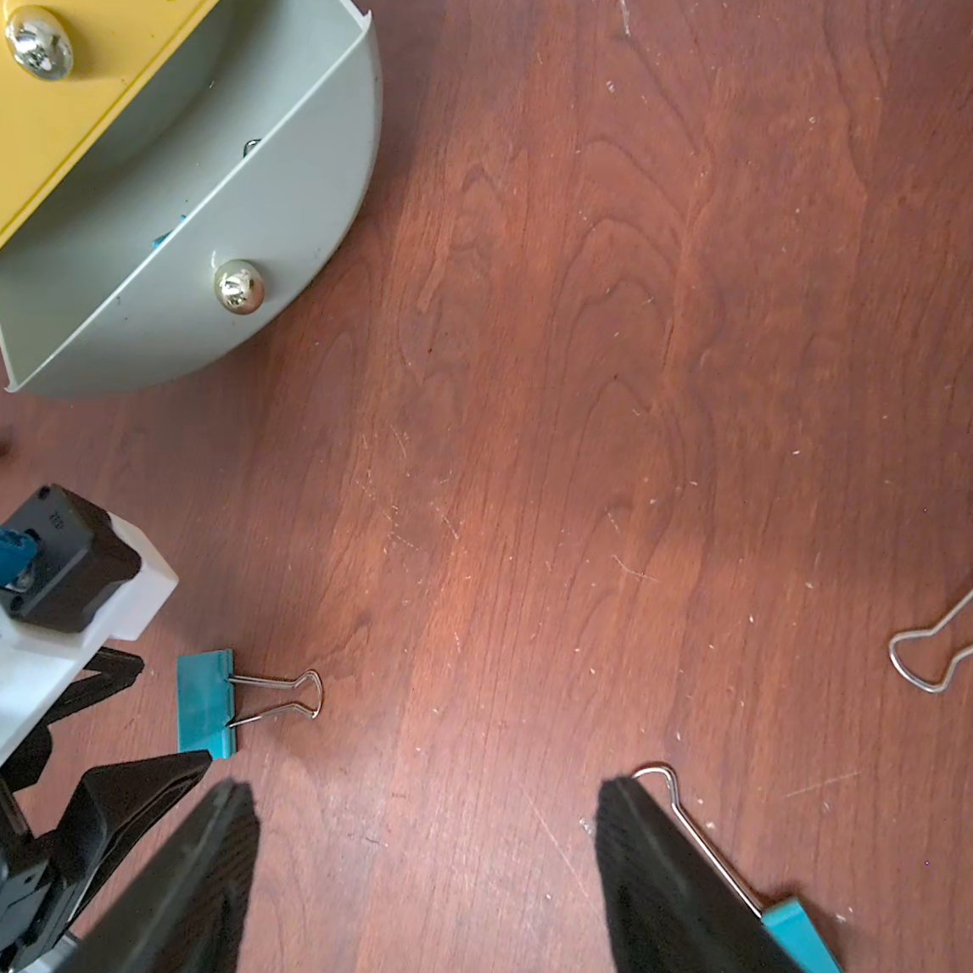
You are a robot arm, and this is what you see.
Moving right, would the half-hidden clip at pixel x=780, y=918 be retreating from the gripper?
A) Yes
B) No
A
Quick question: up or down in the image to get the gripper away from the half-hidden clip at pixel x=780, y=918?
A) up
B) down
A
